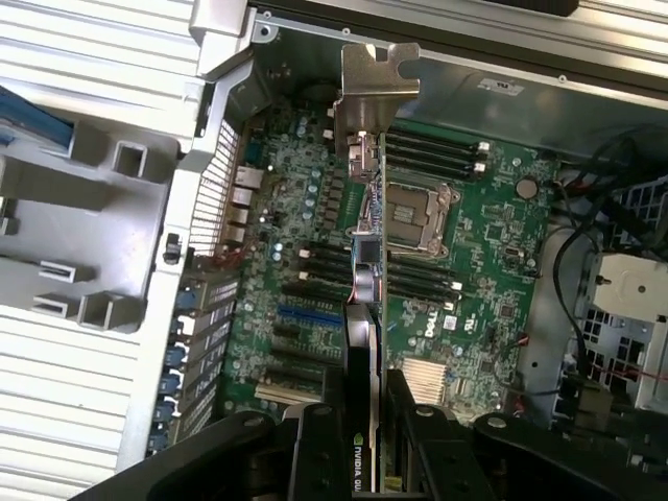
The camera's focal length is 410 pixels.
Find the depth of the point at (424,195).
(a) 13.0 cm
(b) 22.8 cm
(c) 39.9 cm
c
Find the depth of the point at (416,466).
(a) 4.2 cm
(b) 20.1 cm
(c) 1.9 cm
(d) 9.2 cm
d
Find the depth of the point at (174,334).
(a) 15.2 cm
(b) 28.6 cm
b
